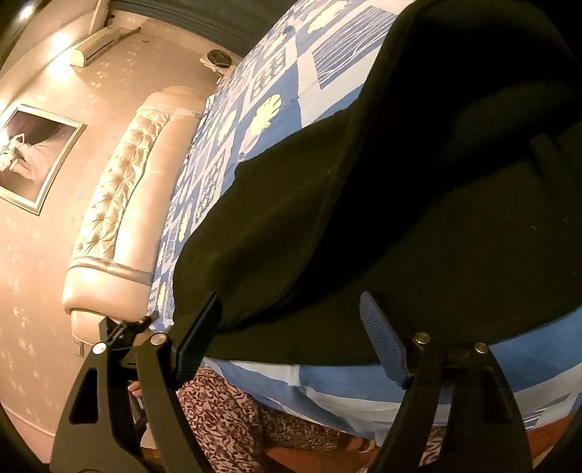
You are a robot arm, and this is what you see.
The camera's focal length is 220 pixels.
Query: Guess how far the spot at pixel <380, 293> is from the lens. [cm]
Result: 11.0
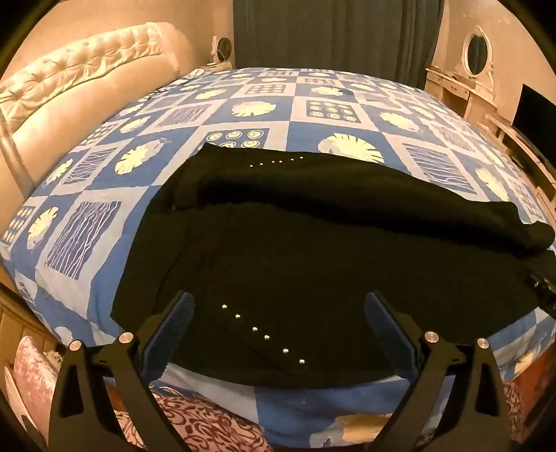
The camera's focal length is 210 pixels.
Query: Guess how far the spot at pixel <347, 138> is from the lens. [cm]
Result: 40.2
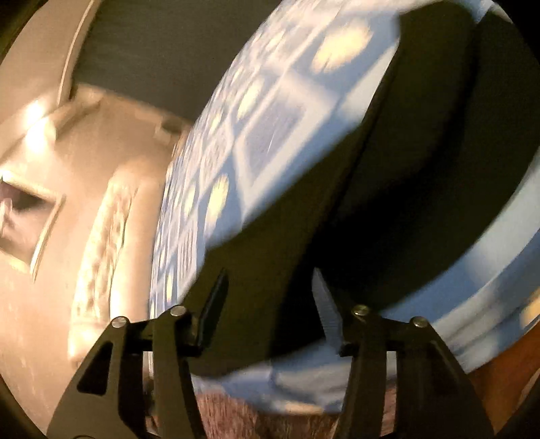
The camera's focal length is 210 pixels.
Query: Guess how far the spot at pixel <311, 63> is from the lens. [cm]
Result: 31.5
